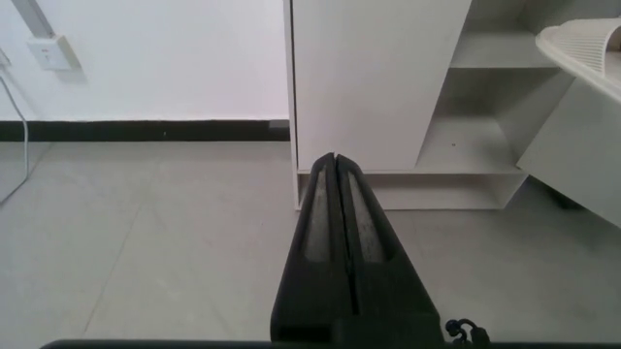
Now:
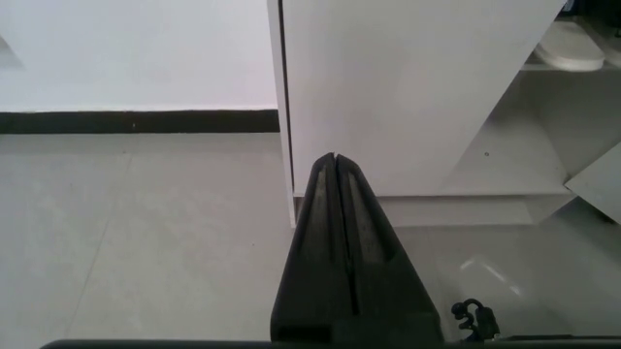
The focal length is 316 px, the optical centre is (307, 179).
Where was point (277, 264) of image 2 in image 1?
[284, 237]
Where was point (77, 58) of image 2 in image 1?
[130, 76]
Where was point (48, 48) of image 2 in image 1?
[109, 68]
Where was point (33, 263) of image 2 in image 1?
[78, 236]
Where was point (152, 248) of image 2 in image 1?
[179, 226]
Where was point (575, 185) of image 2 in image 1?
[524, 164]
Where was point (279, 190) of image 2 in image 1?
[286, 183]
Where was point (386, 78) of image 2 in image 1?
[364, 64]
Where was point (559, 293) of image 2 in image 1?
[525, 260]
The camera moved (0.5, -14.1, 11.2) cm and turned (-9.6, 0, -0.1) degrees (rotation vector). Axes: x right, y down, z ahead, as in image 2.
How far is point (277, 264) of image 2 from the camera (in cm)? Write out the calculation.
In image 1: (284, 237)
Lens distortion: small
Corrected for the turn = (284, 237) rotated by (9.6, 0, 0.1) degrees = (284, 183)
Parallax in y = 183 - 264 = -81 px
Pixels from centre = 183 - 179 = 4 px
Depth = (focal length × move down - pixels from centre × move ahead) / parallax = (316 × (-14.1) - 4 × 11.2) / (-81) = (-4455.6 - 44.8) / (-81) = -4500.4 / (-81) = 55.6 cm
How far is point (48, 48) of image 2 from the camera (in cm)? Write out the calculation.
In image 1: (109, 68)
Lens distortion: small
Corrected for the turn = (109, 68) rotated by (9.6, 0, 0.1) degrees = (94, 4)
Parallax in x = 94 - 48 = 46 px
Pixels from centre = 94 - 307 = -213 px
Depth = (focal length × move right - pixels from centre × move ahead) / parallax = (316 × 0.5 - (-213) × 11.2) / 46 = (158 - (-2385.6)) / 46 = 2543.6 / 46 = 55.3 cm
